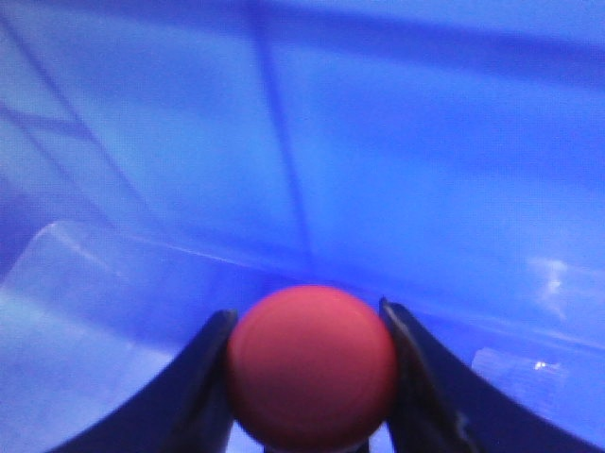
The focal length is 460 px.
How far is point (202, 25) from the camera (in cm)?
9.1
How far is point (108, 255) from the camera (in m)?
0.200
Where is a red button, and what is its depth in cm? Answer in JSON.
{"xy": [312, 360], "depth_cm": 9.8}
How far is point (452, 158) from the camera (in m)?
0.101
